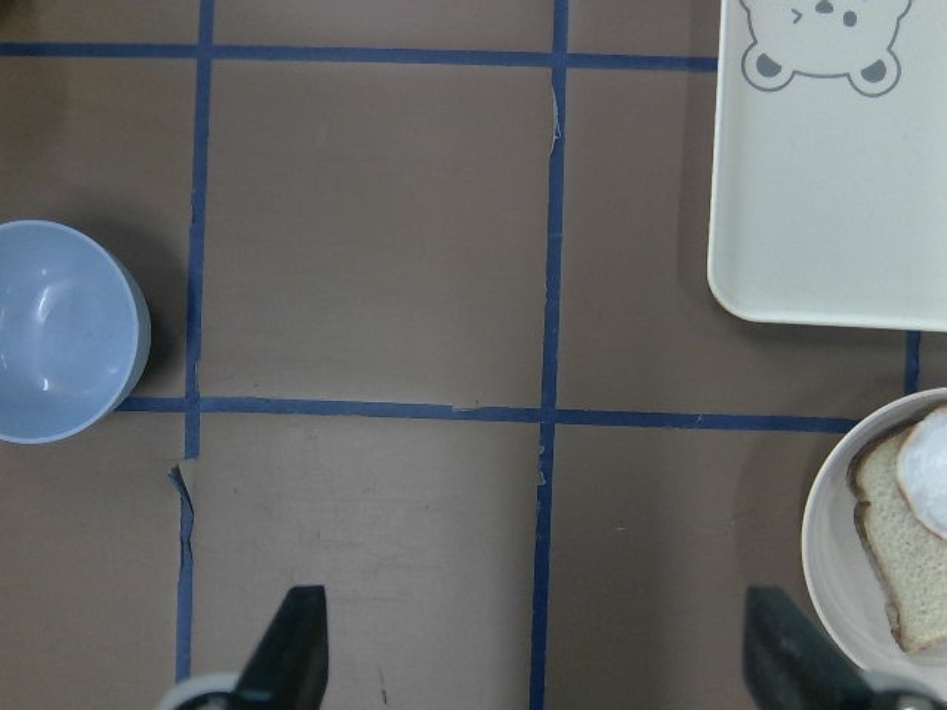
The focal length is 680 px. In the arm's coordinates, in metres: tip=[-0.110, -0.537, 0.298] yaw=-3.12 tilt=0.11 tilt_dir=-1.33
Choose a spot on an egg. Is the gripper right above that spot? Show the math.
Egg: at (922, 457)
Spot straight below the gripper: (507, 443)
Offset right in the image ≈ 0.264 m
Offset up in the image ≈ -0.009 m
Image right, in the arm's axes = (cos(yaw), sin(yaw)) = (cos(-3.12), sin(-3.12)) = (-1.000, -0.022)
Image up, in the arm's axes = (-sin(yaw), cos(yaw)) = (0.022, -1.000)
Move = offset right × image right + offset up × image up = 0.264 × (-1.000, -0.022) + (-0.009) × (0.022, -1.000) = (-0.264, 0.003) m
New position = tip + move = (-0.110, -0.537) + (-0.264, 0.003) = (-0.374, -0.534) m
Length of the move = √((-0.264)² + 0.003²) = 0.264 m
Lined up (within 0.02 m)? 0.264 ≥ 0.02, so no
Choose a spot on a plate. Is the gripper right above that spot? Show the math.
Plate: at (847, 592)
Spot straight below the gripper: (507, 443)
Offset right in the image ≈ 0.223 m
Offset up in the image ≈ -0.100 m
Image right, in the arm's axes = (cos(yaw), sin(yaw)) = (cos(-3.12), sin(-3.12)) = (-1.000, -0.022)
Image up, in the arm's axes = (-sin(yaw), cos(yaw)) = (0.022, -1.000)
Move = offset right × image right + offset up × image up = 0.223 × (-1.000, -0.022) + (-0.100) × (0.022, -1.000) = (-0.225, 0.095) m
New position = tip + move = (-0.110, -0.537) + (-0.225, 0.095) = (-0.335, -0.442) m
Length of the move = √((-0.225)² + 0.095²) = 0.244 m
Lined up (within 0.02 m)? 0.244 ≥ 0.02, so no
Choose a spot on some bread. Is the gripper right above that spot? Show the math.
Bread: at (906, 553)
Spot straight below the gripper: (507, 443)
Offset right in the image ≈ 0.257 m
Offset up in the image ≈ -0.072 m
Image right, in the arm's axes = (cos(yaw), sin(yaw)) = (cos(-3.12), sin(-3.12)) = (-1.000, -0.022)
Image up, in the arm's axes = (-sin(yaw), cos(yaw)) = (0.022, -1.000)
Move = offset right × image right + offset up × image up = 0.257 × (-1.000, -0.022) + (-0.072) × (0.022, -1.000) = (-0.259, 0.066) m
New position = tip + move = (-0.110, -0.537) + (-0.259, 0.066) = (-0.369, -0.471) m
Length of the move = √((-0.259)² + 0.066²) = 0.267 m
Lined up (within 0.02 m)? 0.267 ≥ 0.02, so no
